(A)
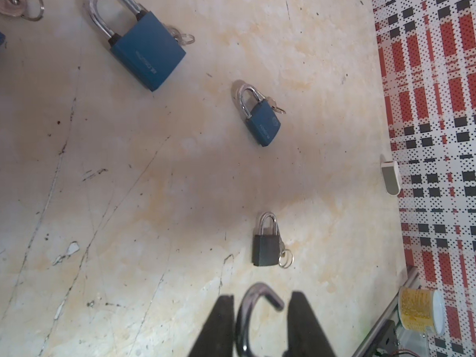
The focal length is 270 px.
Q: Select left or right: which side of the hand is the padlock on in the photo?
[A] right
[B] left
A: B
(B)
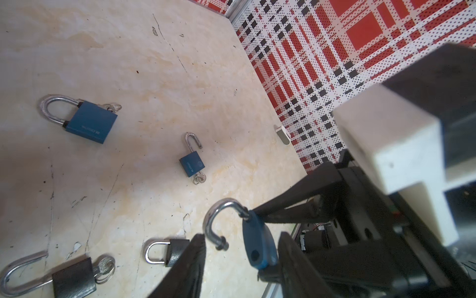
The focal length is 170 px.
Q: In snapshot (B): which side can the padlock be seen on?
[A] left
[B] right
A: A
